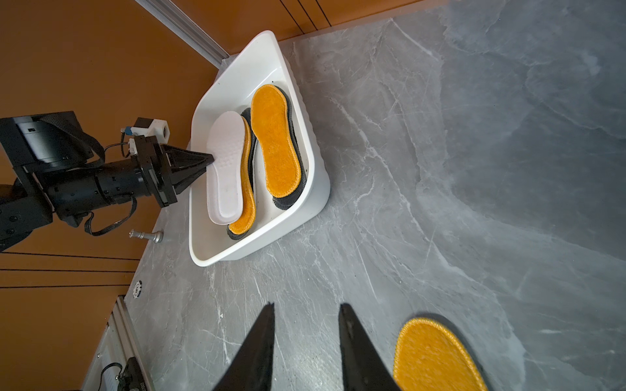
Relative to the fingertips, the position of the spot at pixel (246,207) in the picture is higher.
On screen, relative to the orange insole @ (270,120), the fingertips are lower.
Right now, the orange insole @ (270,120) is 34 cm from the gripper tips.
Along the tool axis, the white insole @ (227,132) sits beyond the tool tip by 37 cm.
